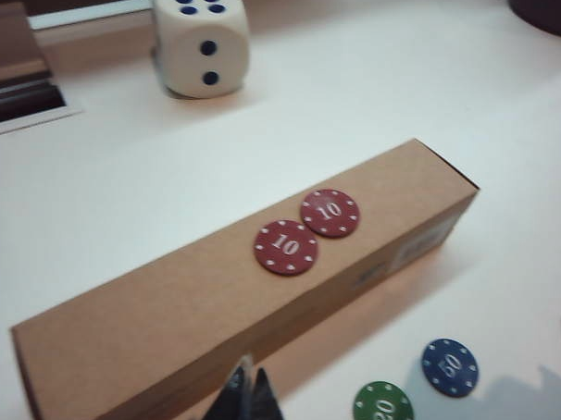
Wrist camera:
Relative to the gripper, the die @ (202, 29) is on the left.
Measured along the approach axis, the fingertips are short of the die @ (202, 29) by 34.1 centimetres.
Measured along the approach axis, the fingertips are short of the box @ (116, 360) by 7.8 centimetres.
The left-right offset of the box @ (116, 360) with respect to the end effector is 7.4 centimetres left.
The up/down move of the end effector in its own frame that lines it up with the die @ (202, 29) is 4.4 centimetres up.
